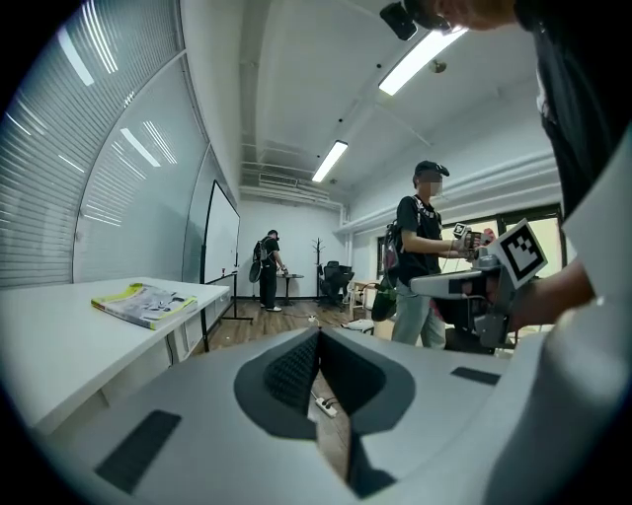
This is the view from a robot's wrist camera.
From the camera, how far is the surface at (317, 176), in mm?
About 2761mm.
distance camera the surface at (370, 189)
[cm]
About 325.7cm.
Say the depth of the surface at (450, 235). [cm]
About 177.4cm.
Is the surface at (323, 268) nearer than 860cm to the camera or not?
Yes.
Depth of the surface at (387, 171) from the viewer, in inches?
About 108.3in.
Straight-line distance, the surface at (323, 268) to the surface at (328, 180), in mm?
About 2342mm.
